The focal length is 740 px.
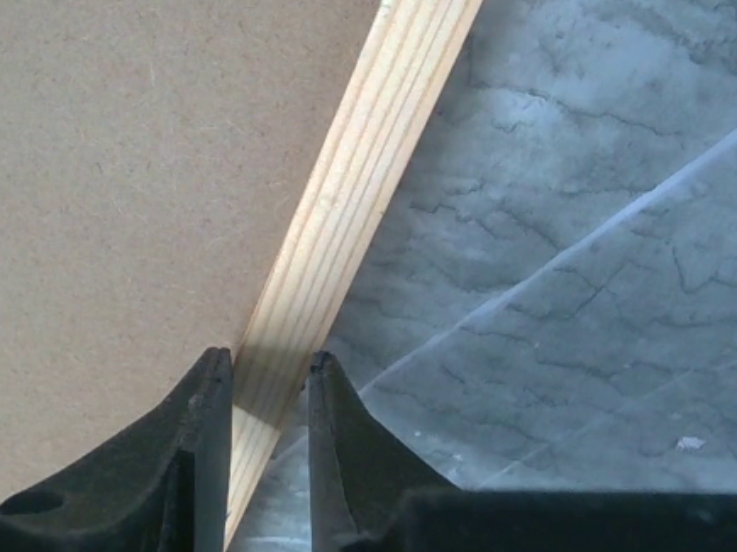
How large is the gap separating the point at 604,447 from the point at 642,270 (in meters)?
0.041

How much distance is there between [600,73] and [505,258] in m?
0.038

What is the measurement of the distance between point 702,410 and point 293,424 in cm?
8.5

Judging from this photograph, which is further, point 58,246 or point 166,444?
point 58,246

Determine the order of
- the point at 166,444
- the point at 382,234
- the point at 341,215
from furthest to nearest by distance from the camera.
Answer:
the point at 382,234, the point at 341,215, the point at 166,444

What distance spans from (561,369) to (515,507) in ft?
0.417

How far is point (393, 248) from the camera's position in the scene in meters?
0.153

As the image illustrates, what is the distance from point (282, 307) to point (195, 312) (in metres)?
0.025

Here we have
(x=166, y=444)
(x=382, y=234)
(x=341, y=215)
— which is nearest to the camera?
(x=166, y=444)

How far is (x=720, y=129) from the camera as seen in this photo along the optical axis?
136 millimetres

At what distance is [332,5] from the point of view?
12.8cm

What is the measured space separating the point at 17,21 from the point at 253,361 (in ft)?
0.266

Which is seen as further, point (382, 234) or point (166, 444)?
point (382, 234)

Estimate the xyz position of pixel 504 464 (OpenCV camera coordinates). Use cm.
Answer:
(3.0, 4.2, 16.7)

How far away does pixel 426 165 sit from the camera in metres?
0.146

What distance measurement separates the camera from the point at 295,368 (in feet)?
0.474

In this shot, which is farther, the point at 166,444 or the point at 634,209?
the point at 634,209

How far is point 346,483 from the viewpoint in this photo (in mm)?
81

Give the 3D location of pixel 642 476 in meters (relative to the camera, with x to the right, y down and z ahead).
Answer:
(0.058, 0.043, 0.163)

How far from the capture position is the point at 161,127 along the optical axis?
140 mm

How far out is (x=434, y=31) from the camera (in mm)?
119

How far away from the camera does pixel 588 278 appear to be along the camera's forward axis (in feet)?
0.489

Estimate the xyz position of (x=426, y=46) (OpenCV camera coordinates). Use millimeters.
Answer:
(9, -37, 120)
